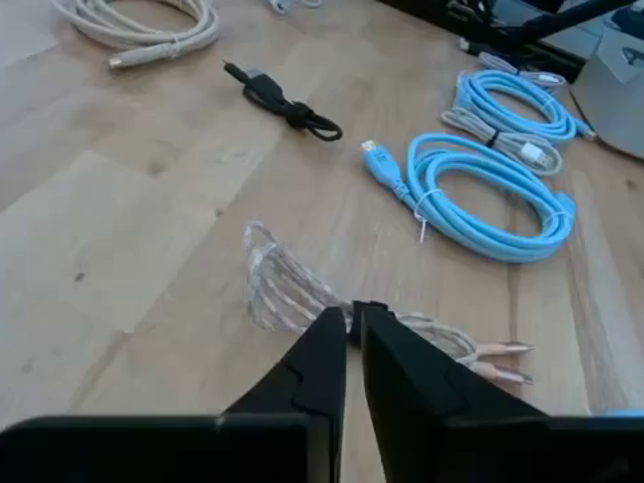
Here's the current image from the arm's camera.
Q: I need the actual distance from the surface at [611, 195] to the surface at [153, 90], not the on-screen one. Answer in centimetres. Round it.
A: About 43 cm.
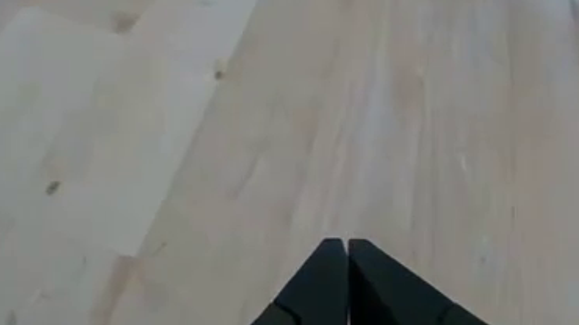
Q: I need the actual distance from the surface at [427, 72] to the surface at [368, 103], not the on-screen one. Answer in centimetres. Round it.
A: About 4 cm.
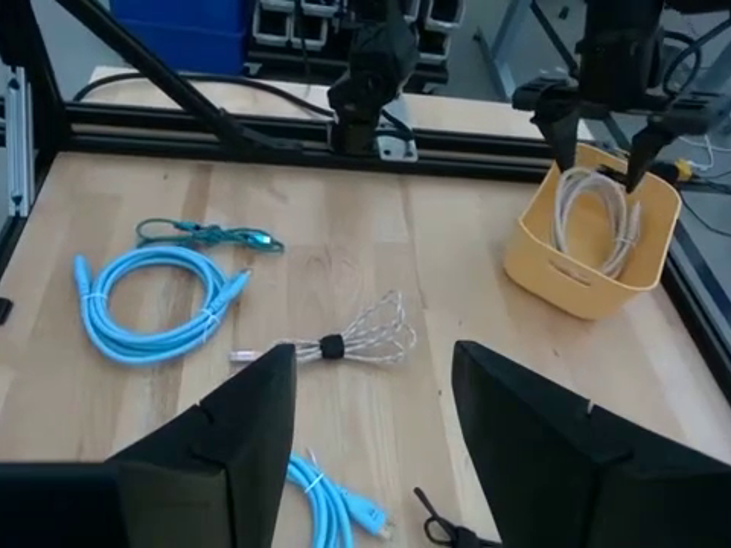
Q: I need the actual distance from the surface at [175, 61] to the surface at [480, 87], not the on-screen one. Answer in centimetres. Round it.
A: About 148 cm.
